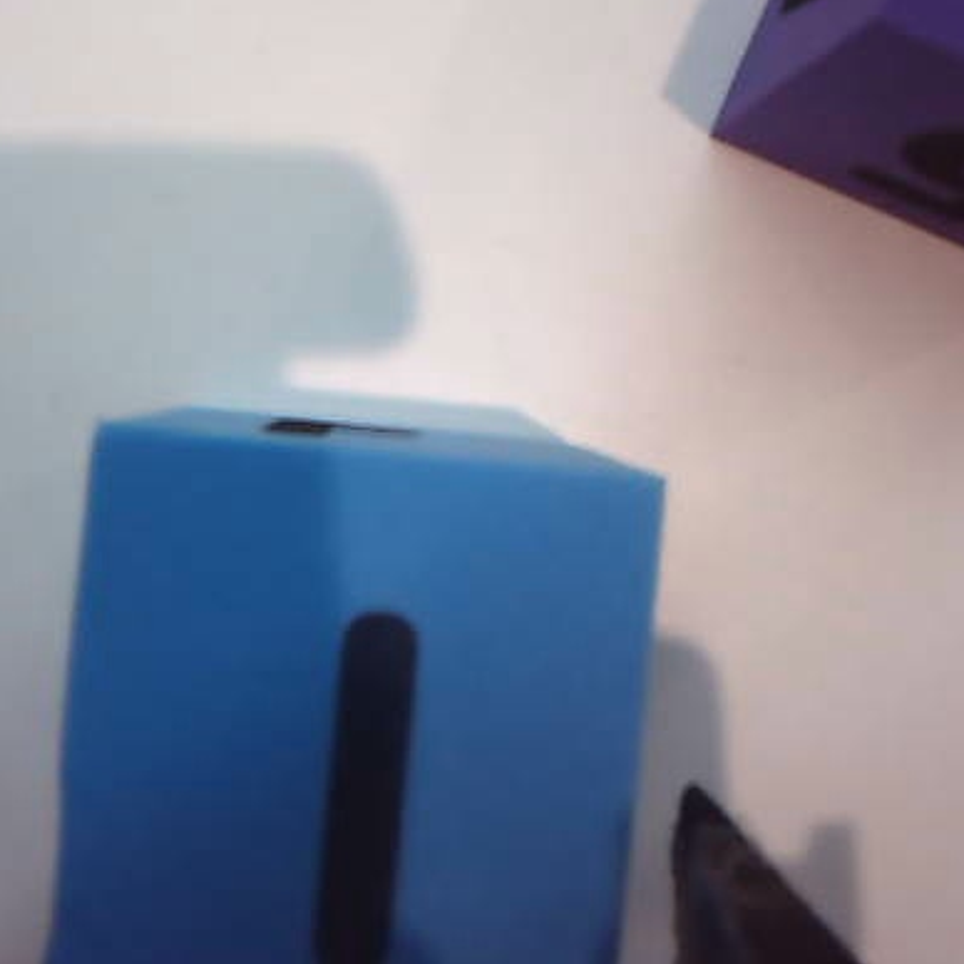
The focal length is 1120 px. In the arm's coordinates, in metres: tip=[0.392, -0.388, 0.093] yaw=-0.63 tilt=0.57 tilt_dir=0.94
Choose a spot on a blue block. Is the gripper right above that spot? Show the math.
Blue block: pixel (359, 657)
Spot straight below the gripper: (301, 827)
Offset right in the picture ≈ 0.004 m
Offset up in the picture ≈ 0.014 m
Picture right, in the arm's axes = (cos(yaw), sin(yaw)) = (cos(-0.63), sin(-0.63)) = (0.808, -0.589)
Picture up, in the arm's axes = (-sin(yaw), cos(yaw)) = (0.589, 0.808)
Move = offset right × picture right + offset up × picture up = 0.004 × (0.808, -0.589) + 0.014 × (0.589, 0.808) = (0.011, 0.009) m
Target = tip + move = (0.392, -0.388) + (0.011, 0.009) = (0.403, -0.379) m
Distance to move = √(0.011² + 0.009²) = 0.014 m
Lined up (within 0.02 m)? 0.014 < 0.02, so yes
